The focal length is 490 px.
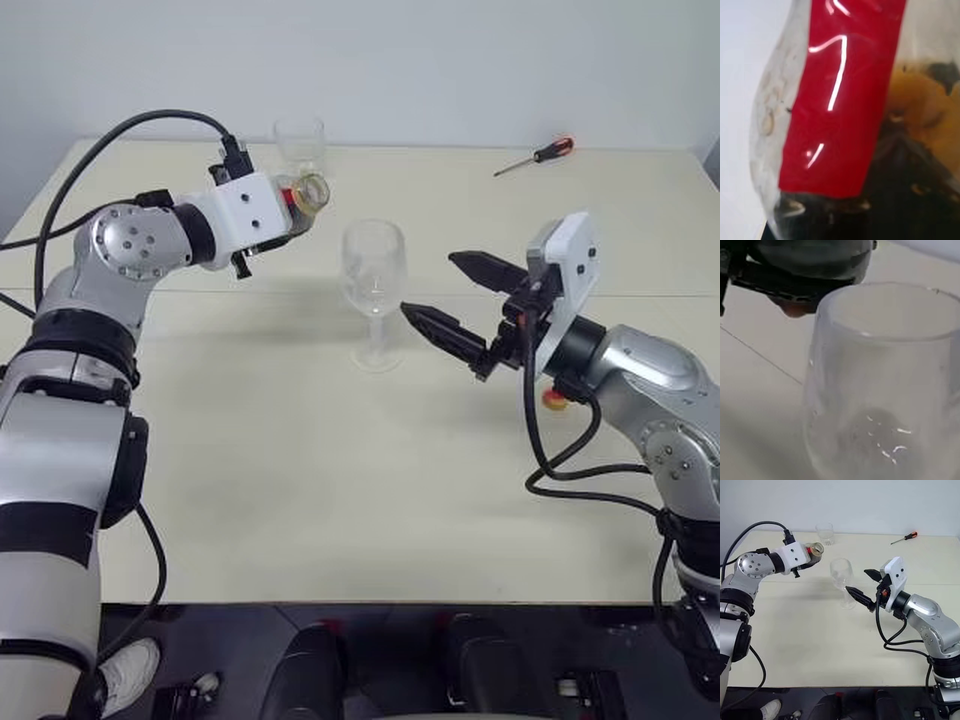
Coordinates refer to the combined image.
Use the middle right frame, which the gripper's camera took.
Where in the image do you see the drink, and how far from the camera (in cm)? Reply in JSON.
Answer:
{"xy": [811, 254], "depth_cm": 24.1}

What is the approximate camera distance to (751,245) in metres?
0.252

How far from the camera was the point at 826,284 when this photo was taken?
25.9 centimetres

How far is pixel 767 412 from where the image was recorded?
1.436ft

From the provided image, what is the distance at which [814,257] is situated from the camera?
0.795 ft
